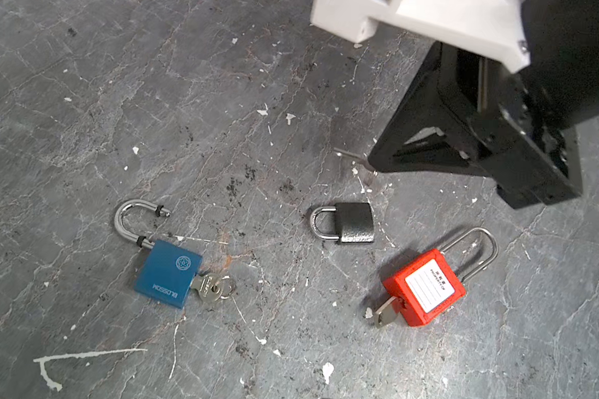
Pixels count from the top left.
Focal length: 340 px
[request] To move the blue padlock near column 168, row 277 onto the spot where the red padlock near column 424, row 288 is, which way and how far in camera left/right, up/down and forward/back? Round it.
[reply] 0.18 m to the right; 0.01 m down; 0.02 m forward
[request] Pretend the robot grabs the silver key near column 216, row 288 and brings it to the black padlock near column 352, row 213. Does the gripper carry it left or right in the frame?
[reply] Right
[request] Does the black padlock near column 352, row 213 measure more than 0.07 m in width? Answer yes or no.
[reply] No
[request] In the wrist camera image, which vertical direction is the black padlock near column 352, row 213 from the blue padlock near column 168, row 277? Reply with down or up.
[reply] Up
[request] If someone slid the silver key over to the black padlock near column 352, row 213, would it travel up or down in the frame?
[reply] Up
